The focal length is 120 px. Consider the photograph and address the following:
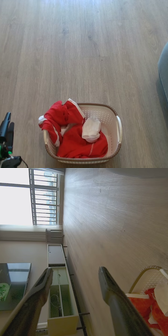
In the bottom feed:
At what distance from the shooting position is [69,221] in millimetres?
2548

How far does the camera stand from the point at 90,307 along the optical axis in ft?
4.641

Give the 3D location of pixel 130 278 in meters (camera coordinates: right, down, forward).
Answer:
(0.272, 0.158, 0.697)

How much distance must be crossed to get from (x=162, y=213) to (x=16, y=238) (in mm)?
4055

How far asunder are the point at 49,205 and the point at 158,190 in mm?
3644

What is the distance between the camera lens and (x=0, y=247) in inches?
128.74

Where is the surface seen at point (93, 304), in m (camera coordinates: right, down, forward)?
(0.106, 0.583, 1.301)

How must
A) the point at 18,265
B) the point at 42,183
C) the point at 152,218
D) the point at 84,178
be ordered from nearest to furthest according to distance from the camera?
the point at 152,218
the point at 84,178
the point at 18,265
the point at 42,183

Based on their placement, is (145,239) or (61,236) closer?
(145,239)

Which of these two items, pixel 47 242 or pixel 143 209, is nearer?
pixel 143 209

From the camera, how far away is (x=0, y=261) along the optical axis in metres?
2.720

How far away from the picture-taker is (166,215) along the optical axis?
0.473 m

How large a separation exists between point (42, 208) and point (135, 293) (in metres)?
3.885

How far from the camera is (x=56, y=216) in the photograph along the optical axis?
12.365 ft

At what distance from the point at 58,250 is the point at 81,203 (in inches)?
49.69

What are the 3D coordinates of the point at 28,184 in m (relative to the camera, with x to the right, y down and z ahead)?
(-1.684, -2.068, 3.338)

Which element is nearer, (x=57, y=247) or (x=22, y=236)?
(x=57, y=247)

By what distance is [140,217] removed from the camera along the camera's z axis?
603 mm

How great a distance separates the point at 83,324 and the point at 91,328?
297 mm

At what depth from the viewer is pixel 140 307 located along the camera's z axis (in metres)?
0.446

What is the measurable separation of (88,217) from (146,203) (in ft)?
2.720

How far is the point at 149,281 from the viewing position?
1.340 feet

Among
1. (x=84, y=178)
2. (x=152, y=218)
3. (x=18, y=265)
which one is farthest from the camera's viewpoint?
(x=18, y=265)
